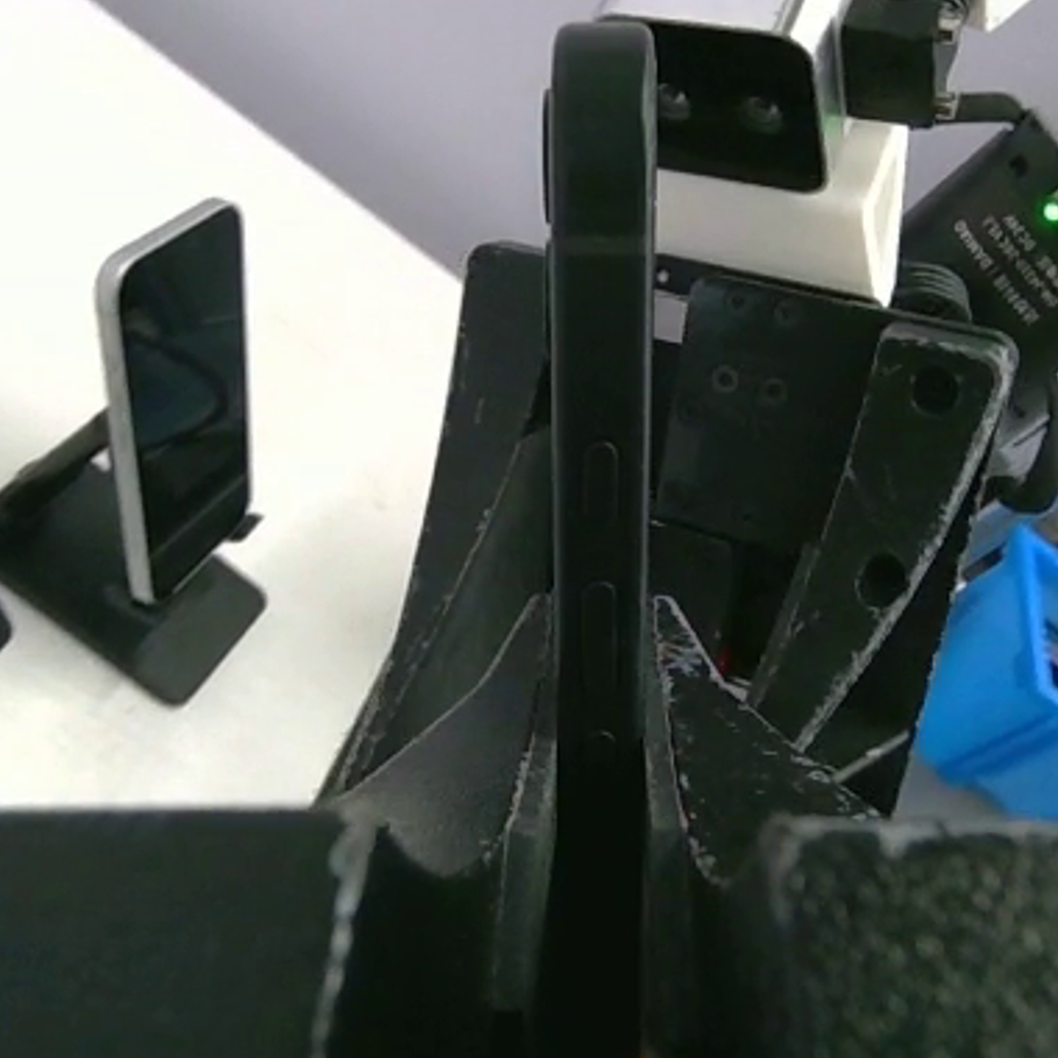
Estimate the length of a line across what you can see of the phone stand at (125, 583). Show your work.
Physical size ≈ 11.0 cm
Edge pixels: (23, 471), (208, 675)
Size in pixels = √((208 - 23)² + (675 - 471)²) = 275 px
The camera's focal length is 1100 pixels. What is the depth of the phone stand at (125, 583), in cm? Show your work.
Depth = focal length × physical size / size in pixels = 1100 × 11.0 / 275 = 44.0 cm
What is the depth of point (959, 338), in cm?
18.8
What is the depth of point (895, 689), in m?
0.204
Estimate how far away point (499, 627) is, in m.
0.193
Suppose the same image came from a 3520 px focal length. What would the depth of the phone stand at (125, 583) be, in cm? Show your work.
Depth = focal length × physical size / size in pixels = 3520 × 11.0 / 275 = 140.8 cm
